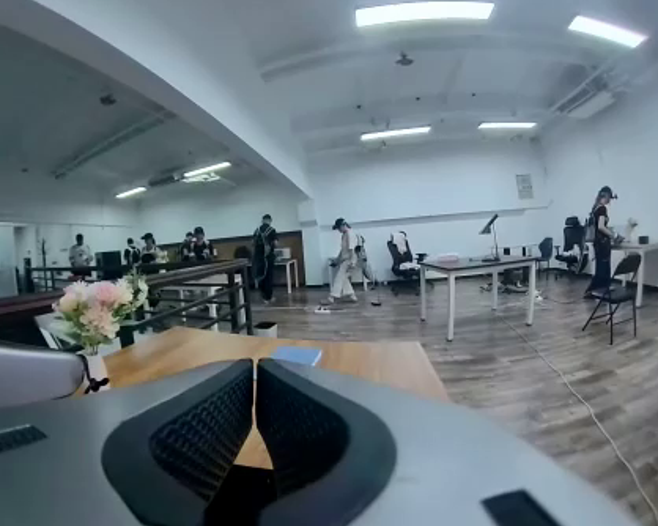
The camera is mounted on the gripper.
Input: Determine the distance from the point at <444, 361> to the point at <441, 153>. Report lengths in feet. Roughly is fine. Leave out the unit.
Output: 14
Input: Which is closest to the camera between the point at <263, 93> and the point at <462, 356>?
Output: point at <462, 356>
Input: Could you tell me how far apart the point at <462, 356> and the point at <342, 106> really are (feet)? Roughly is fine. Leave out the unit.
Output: 13
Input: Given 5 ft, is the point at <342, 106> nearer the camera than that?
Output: no
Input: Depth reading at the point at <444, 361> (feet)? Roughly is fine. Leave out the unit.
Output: 7
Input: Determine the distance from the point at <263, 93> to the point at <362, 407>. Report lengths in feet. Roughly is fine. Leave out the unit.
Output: 11
